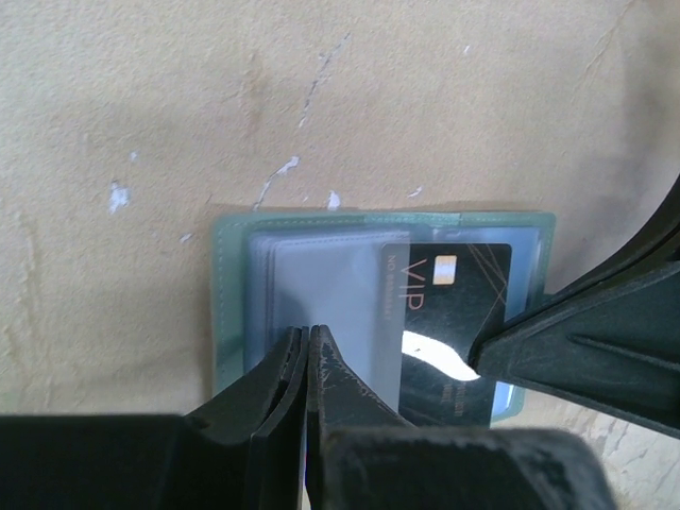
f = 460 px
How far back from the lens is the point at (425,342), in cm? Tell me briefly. 17.9 centimeters, roughly.
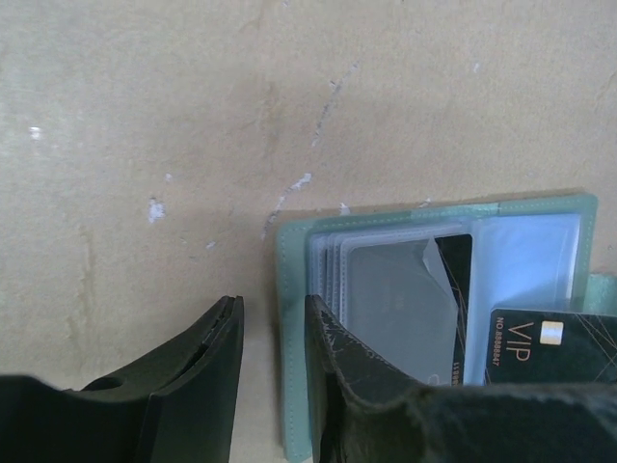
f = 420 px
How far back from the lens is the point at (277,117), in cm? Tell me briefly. 14.9 centimeters, roughly.
